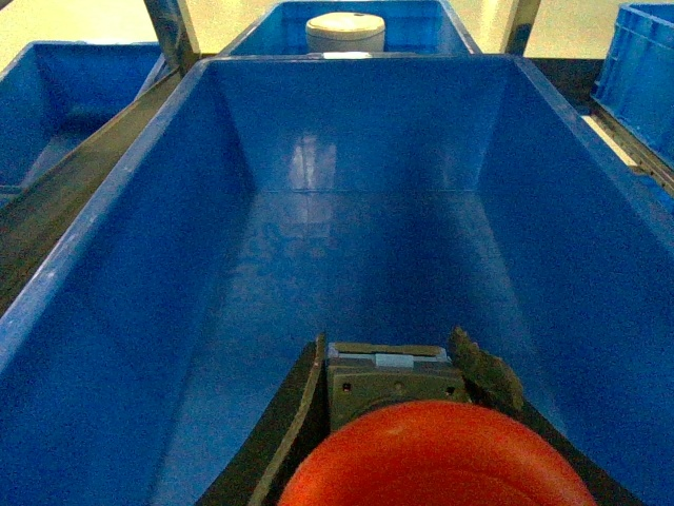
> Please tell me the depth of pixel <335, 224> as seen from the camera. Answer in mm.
527
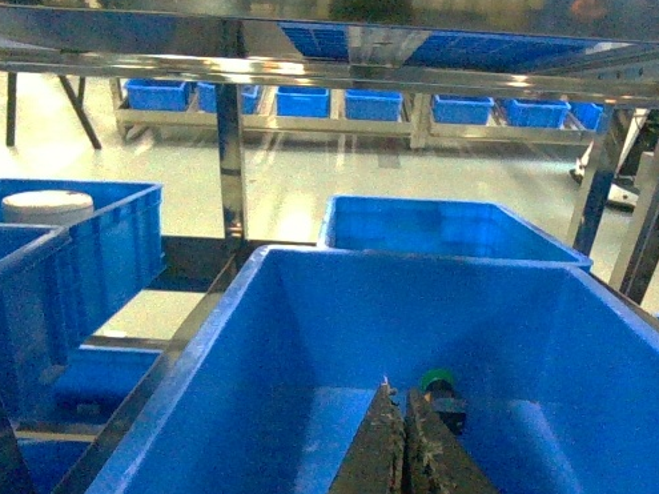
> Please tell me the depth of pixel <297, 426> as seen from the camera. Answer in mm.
556
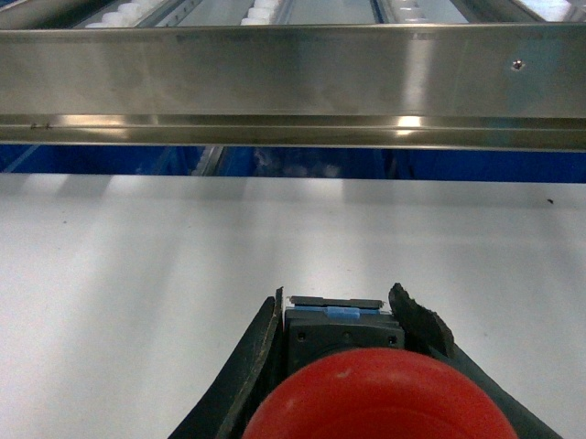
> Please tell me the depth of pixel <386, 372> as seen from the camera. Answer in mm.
60
